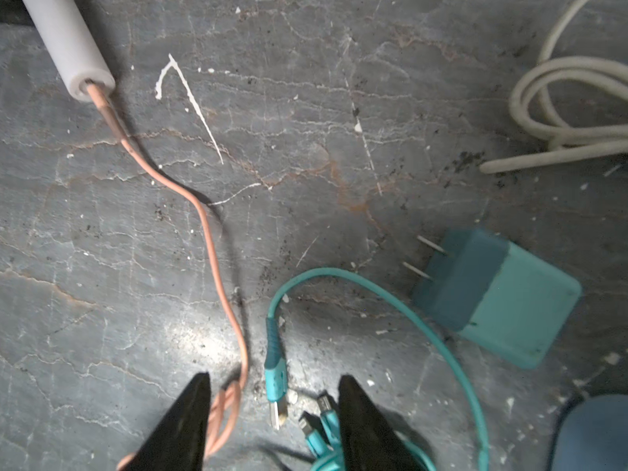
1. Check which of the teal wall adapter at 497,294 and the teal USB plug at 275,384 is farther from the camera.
The teal USB plug.
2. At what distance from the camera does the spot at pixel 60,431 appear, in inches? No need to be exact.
6 in.
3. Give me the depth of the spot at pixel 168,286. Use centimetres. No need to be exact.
15 cm.
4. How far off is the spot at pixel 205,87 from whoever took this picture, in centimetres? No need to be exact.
14 cm.
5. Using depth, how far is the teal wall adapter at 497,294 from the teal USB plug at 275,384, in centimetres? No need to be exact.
11 cm.
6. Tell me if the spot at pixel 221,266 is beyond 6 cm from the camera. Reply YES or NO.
YES.
